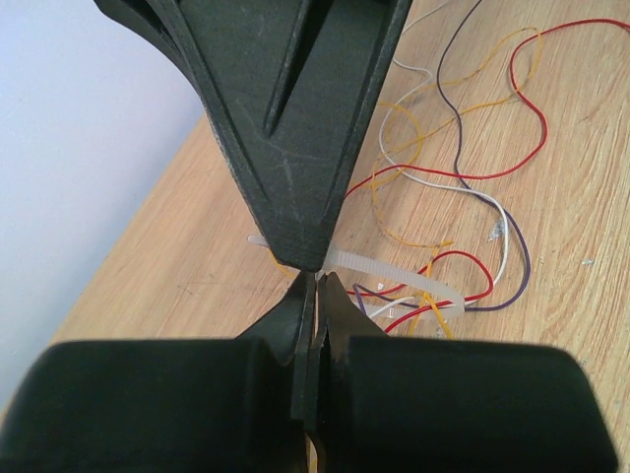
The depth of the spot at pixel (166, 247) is 48 cm.
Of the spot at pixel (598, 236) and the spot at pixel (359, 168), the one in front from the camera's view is the spot at pixel (598, 236).
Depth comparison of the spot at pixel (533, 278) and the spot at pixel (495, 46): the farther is the spot at pixel (495, 46).
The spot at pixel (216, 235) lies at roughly 43 cm from the camera.
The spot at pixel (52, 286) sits 56 cm from the camera.
